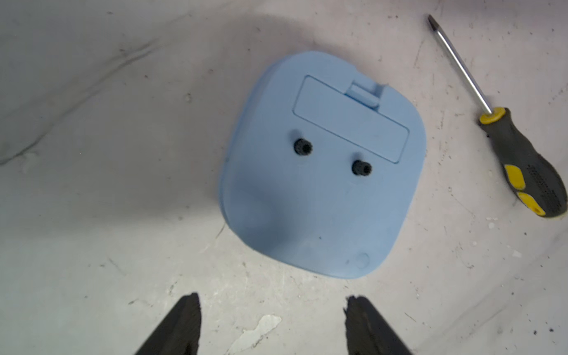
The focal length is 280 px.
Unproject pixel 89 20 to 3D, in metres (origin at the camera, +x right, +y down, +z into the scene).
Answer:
(-0.091, -0.069, 0.123)

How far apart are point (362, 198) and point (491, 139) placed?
5.01 inches

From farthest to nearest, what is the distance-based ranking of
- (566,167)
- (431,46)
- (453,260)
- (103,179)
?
(566,167), (453,260), (431,46), (103,179)

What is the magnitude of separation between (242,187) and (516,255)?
0.228m

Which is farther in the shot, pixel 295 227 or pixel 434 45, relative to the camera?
pixel 434 45

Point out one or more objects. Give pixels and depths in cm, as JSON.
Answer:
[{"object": "light-blue alarm", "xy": [321, 185], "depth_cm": 12.5}]

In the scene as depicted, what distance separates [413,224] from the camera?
0.191 m

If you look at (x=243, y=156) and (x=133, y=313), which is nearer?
(x=243, y=156)

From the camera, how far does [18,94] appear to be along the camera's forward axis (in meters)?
0.120

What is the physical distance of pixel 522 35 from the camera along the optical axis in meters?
0.195

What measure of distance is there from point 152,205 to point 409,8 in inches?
7.27

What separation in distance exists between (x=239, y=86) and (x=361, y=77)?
6.3 centimetres

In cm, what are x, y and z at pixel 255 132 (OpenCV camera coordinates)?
(-1.2, -1.8, 11.3)

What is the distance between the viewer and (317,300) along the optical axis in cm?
17.8

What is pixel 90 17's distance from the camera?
123 millimetres

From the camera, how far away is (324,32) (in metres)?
0.154

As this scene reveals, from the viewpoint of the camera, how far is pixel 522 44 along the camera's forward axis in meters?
0.196

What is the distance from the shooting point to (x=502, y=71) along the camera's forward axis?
0.639 feet
